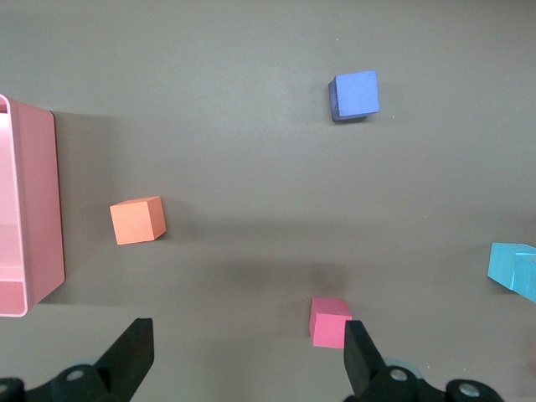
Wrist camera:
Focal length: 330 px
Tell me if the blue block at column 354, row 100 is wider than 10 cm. no
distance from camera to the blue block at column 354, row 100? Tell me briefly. About 47.1 cm.
